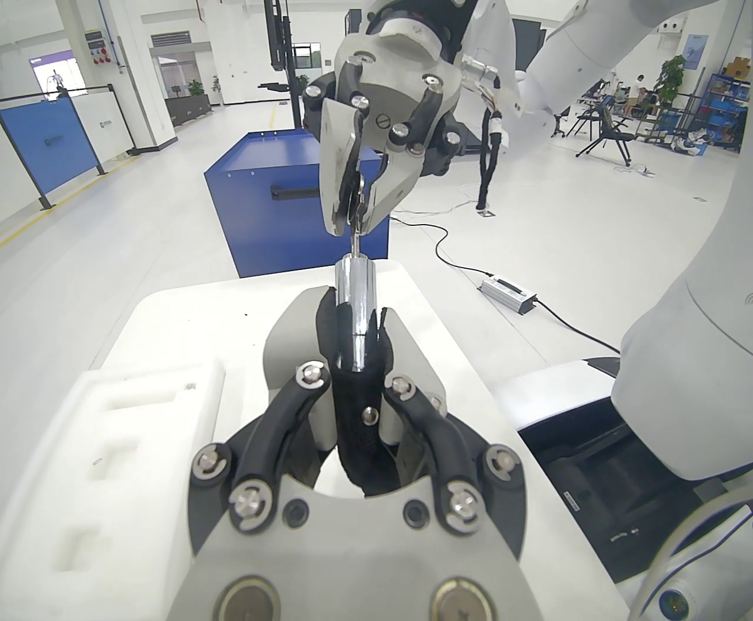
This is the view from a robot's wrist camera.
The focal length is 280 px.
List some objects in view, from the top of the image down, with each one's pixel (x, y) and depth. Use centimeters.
1. green potted plant: [195, 87], 558.9 cm
2. black chair: [591, 116], 430.5 cm
3. black chair: [609, 130], 385.4 cm
4. blue metal cabinet: [263, 190], 61.4 cm
5. silver power adapter: [520, 300], 140.2 cm
6. white foam tray: [95, 528], 24.9 cm

